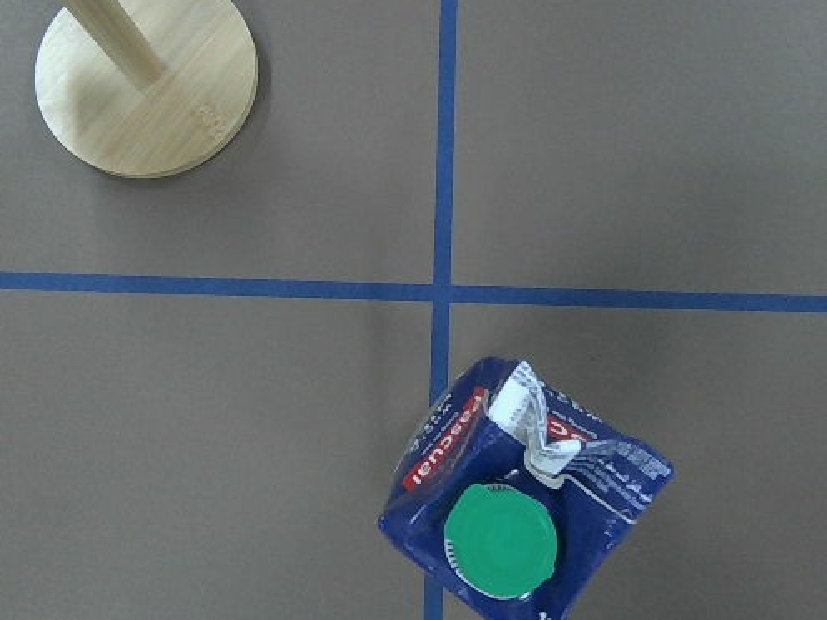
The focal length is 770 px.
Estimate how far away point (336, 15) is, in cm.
45.8
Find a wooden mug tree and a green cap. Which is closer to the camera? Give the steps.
Wooden mug tree: pixel (148, 54), depth ≈ 41.5 cm
Green cap: pixel (500, 531), depth ≈ 22.6 cm
Depths: 22.6 < 41.5
Answer: green cap
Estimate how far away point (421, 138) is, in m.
0.447
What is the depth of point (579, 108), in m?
0.450
